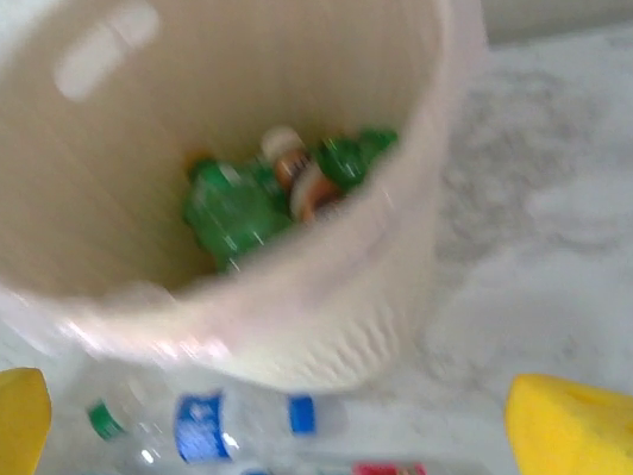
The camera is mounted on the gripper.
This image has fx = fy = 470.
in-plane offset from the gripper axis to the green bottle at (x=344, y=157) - Right: 51 mm and down: 39 mm.
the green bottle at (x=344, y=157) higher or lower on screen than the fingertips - Higher.
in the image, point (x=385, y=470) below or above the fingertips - Below.
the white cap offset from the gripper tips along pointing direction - 301 mm.
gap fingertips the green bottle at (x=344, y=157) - 289 mm.
